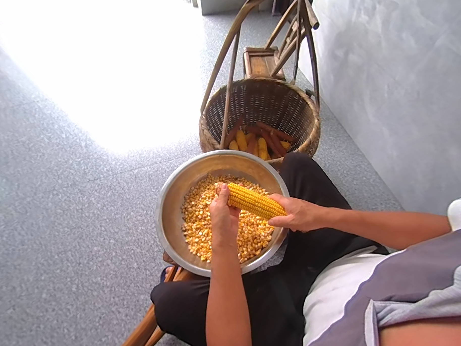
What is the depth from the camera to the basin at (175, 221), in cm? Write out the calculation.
Edges: (156, 230), (287, 230)
Actual span across the line of sight ≈ 39.2 cm
Span in pixels = 287 - 156 = 131 px
Focal length ≈ 200 px
Depth = focal length × actual span / span in pixels = 200 × 39.2 / 131 = 59.8 cm
